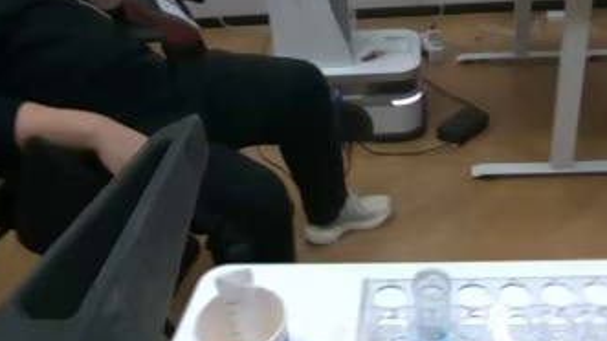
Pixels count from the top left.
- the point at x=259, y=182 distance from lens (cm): 112
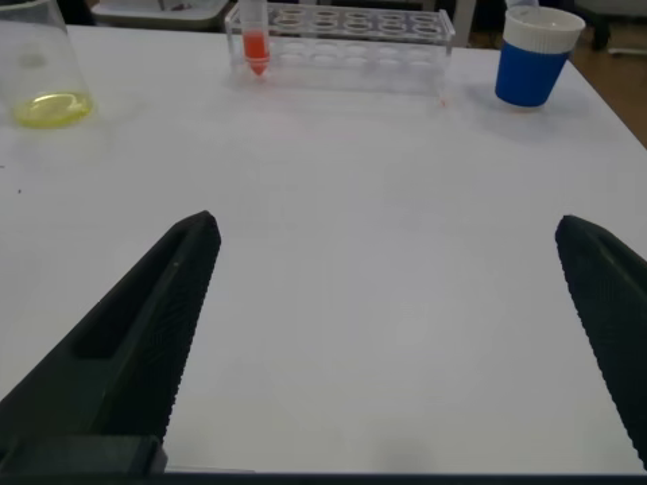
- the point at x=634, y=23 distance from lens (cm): 304
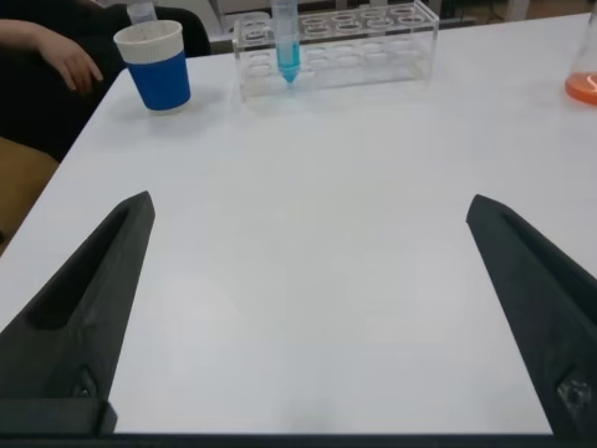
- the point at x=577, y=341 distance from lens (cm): 9
